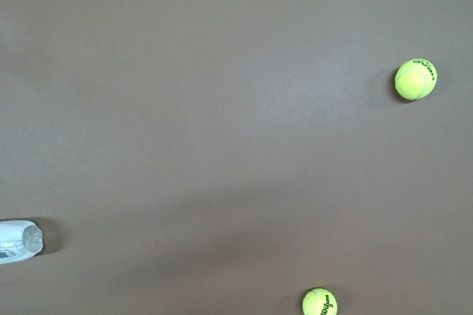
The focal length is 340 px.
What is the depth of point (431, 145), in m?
0.626
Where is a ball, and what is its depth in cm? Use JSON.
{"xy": [417, 75], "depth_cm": 54.8}
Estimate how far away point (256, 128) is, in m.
0.623
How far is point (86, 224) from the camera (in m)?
0.666
